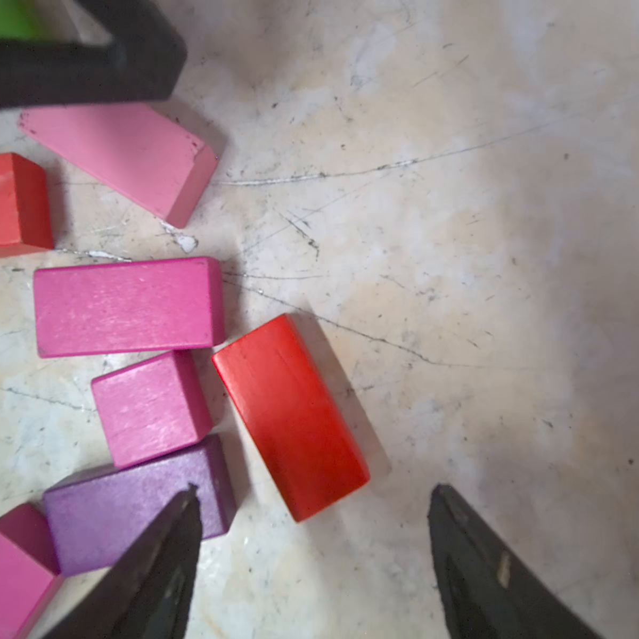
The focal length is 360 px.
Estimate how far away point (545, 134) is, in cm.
13.4
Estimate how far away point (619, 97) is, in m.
0.13
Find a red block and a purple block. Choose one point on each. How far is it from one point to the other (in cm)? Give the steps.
Red block: pixel (289, 414), depth ≈ 12.0 cm
Purple block: pixel (127, 509), depth ≈ 12.2 cm
Difference in the image plane ≈ 6.4 cm
Depth difference = 12.2 − 12.0 = 0.2 cm
Total distance = √(difference in the image plane² + depth difference²) = √(6.4² + 0.2²) = 6.4 cm
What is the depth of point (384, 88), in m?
0.14
